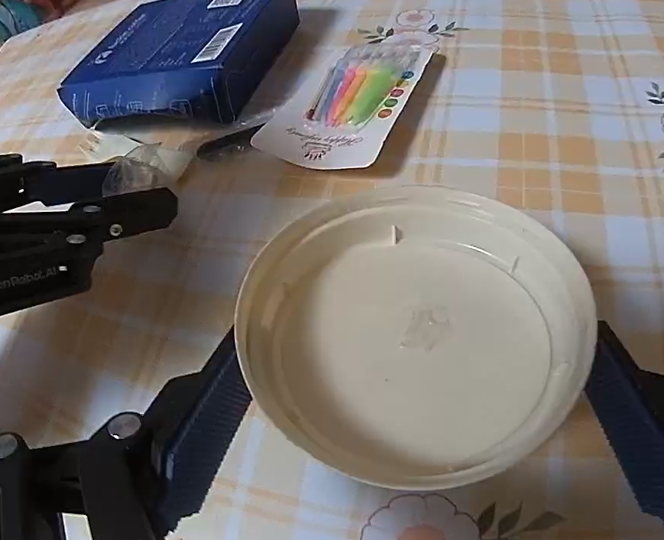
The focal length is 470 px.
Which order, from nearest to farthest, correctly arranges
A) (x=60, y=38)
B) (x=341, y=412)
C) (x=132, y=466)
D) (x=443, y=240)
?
(x=132, y=466) → (x=341, y=412) → (x=443, y=240) → (x=60, y=38)

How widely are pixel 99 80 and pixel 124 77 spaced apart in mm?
26

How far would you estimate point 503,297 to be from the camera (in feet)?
0.414

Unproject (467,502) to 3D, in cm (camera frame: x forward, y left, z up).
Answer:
(13.6, -4.0, -7.7)

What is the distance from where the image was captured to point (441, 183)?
8.10 inches

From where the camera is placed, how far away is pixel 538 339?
11.6 centimetres

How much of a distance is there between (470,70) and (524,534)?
0.774 feet

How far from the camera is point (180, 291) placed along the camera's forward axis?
210 millimetres

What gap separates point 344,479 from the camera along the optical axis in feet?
0.495

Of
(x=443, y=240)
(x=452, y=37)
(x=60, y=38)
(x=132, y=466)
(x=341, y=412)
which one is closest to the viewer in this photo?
(x=132, y=466)

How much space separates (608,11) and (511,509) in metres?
0.318

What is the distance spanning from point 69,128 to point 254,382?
12.65 inches

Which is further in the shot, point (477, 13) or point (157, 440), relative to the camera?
point (477, 13)

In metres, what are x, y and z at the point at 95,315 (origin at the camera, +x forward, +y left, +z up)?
(0.215, 0.119, -0.026)

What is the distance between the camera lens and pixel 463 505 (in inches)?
5.34

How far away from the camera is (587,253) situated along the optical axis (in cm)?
16.9

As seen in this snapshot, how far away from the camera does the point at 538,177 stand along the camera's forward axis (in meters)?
0.194

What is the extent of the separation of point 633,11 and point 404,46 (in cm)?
17.3

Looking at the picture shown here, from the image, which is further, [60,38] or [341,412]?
[60,38]

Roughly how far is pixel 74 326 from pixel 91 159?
0.428 ft

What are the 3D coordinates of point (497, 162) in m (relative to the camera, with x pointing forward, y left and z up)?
(0.204, -0.076, 0.049)

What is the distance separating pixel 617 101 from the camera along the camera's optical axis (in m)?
0.207

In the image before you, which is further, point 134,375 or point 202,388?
point 134,375
